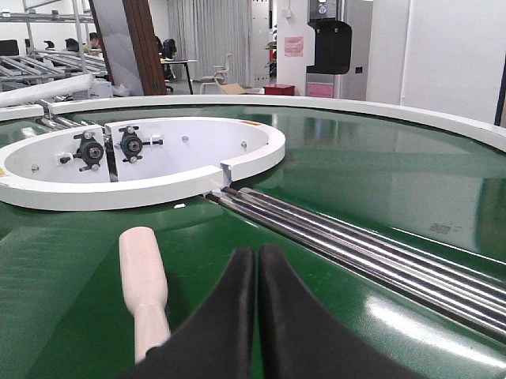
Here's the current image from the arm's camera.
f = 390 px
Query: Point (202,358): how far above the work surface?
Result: It's 0.205 meters up.
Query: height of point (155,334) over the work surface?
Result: It's 0.040 meters up.
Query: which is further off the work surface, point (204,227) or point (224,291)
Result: It's point (224,291).
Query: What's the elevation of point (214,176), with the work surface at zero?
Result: It's 0.031 meters up.
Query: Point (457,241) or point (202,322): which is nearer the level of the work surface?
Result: It's point (457,241).
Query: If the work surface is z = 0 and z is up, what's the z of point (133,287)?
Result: Its height is 0.049 meters.
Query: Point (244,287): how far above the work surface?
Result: It's 0.201 meters up.
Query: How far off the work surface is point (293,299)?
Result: Its height is 0.202 meters.
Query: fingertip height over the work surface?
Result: The tips are 0.189 meters up.
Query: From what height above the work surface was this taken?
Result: The camera is at 0.257 meters.
